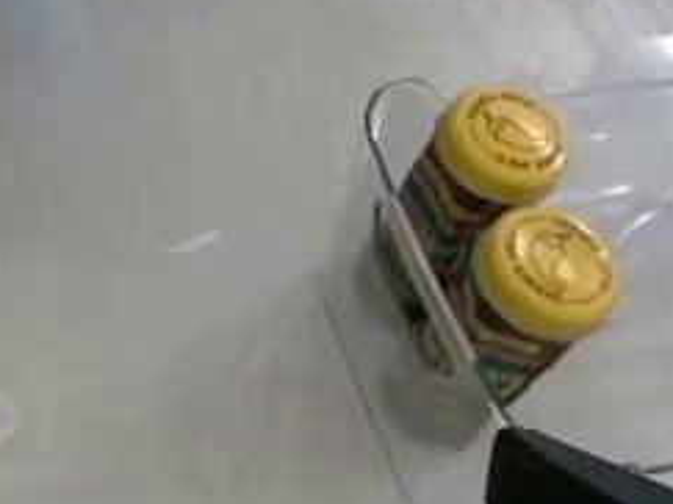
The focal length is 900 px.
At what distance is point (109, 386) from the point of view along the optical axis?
381mm

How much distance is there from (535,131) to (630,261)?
16.4cm

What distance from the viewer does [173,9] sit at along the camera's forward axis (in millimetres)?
525

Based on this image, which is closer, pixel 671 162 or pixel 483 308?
pixel 483 308

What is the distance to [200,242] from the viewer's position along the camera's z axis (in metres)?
0.438

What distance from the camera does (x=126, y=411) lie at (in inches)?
14.86

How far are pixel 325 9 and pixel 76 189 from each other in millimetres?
202

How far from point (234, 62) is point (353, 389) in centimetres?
20.3

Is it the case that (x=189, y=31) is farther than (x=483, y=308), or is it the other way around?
(x=189, y=31)

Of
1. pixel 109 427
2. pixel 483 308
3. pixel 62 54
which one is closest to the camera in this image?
pixel 483 308

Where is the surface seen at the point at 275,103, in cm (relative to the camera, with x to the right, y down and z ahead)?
(-3.5, -8.0, 50.3)

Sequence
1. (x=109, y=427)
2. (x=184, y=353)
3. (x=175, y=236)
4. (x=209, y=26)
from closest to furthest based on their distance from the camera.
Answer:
(x=109, y=427), (x=184, y=353), (x=175, y=236), (x=209, y=26)

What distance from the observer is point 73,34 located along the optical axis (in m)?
0.494

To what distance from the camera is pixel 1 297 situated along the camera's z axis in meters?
0.391

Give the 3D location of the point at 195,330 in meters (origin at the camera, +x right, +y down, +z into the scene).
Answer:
(-0.064, 0.036, 0.409)

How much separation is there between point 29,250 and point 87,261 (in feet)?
0.091

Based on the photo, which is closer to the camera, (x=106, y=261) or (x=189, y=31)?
(x=106, y=261)

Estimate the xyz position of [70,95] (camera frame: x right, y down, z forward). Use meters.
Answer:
(-0.139, -0.083, 0.468)

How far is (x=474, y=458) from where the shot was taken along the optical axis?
0.412 m

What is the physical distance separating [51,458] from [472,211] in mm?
193

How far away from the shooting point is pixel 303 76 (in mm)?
520

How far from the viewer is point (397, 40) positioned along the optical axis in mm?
558

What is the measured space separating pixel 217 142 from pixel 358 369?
0.143m
